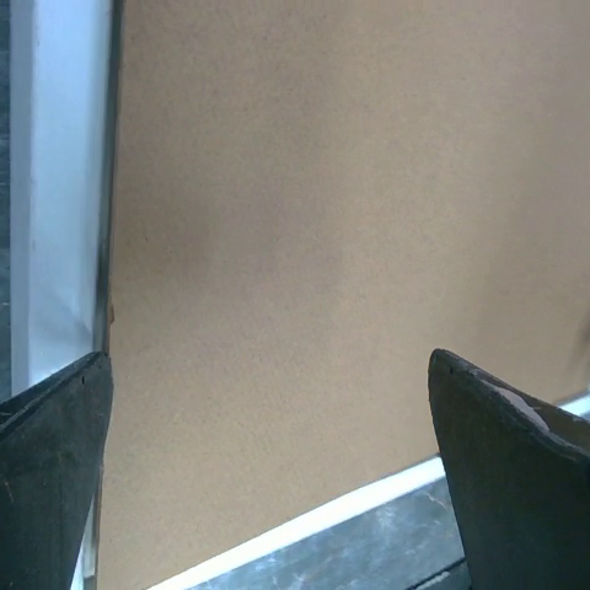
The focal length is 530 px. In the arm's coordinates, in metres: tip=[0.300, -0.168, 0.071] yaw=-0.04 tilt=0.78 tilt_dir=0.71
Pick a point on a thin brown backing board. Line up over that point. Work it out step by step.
Thin brown backing board: at (395, 159)
Where the gripper would land: (190, 308)
Error right in the image: about 0.097 m
Error up in the image: about 0.044 m
Image right, in the arm's axes = (cos(yaw), sin(yaw)) = (cos(-0.04), sin(-0.04)) = (0.999, -0.040)
Image up, in the arm's axes = (-sin(yaw), cos(yaw)) = (0.040, 0.999)
Move = error right * image right + error up * image up = 0.097 * (0.999, -0.040) + 0.044 * (0.040, 0.999) = (0.099, 0.040) m
New position = tip + move = (0.300, -0.168) + (0.099, 0.040) = (0.399, -0.128) m
Distance to move = sqrt(0.099^2 + 0.040^2) = 0.107 m
Lined up before moving (within 0.02 m)? 0.107 >= 0.02, so no
